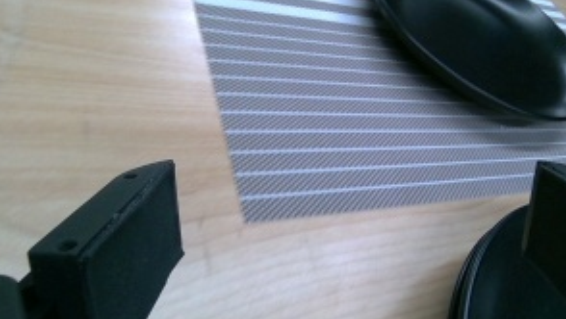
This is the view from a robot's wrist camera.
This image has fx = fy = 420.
In this image, the depth of the point at 324,73 is roughly 264 millimeters.
The camera sees the point at 12,122 at a depth of 181 millimeters.
The depth at the point at 137,129 is 198 millimeters.
In camera coordinates, the point at 118,118 has a depth of 198 millimeters.
The depth of the point at 224,16 is 266 millimeters.
In camera coordinates, the point at 72,50 has a depth of 212 millimeters.
From the lens, the point at 108,35 is about 226 millimeters away.
The point at 224,16 and the point at 324,73 sit about 72 millimeters from each other.
